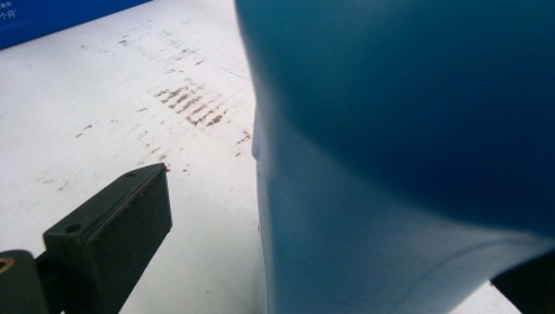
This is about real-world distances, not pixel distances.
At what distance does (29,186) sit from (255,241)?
163mm

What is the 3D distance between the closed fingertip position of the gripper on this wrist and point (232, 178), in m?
0.103

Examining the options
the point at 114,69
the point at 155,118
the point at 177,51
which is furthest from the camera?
the point at 177,51

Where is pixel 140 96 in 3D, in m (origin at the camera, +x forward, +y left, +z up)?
(0.264, 0.127, 0.056)

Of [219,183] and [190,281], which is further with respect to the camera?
[219,183]

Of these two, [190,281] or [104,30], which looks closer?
[190,281]

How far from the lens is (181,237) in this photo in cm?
17.6

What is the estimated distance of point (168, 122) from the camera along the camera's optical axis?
24.2 centimetres

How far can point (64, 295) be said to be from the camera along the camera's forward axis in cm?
6.0

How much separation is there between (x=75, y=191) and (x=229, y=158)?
10.8cm

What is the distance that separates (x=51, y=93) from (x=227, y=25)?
21.0 centimetres

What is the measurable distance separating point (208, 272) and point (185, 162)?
86mm

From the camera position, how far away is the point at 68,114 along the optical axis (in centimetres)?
24.4

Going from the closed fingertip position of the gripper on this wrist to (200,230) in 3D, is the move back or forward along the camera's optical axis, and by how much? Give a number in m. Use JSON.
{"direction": "forward", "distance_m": 0.067}

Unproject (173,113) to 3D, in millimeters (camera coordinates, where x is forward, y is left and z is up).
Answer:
(250, 91, 38)

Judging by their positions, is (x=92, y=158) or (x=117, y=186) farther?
(x=92, y=158)

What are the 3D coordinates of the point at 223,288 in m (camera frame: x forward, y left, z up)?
(0.157, 0.030, -0.073)

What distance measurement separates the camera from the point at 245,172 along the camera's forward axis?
21.1cm

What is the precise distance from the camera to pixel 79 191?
0.194 metres

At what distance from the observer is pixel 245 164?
21.6 cm

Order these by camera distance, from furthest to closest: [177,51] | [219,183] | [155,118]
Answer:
1. [177,51]
2. [155,118]
3. [219,183]

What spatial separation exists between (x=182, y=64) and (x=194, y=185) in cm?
15.9

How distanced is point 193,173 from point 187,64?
0.147m

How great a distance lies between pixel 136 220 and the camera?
7.6 cm

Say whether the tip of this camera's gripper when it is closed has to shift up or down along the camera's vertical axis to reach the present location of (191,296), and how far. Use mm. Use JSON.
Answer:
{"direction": "down", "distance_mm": 69}

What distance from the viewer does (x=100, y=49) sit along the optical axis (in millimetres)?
316

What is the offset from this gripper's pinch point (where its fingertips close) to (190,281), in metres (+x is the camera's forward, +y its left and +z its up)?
(0.046, 0.057, -0.064)
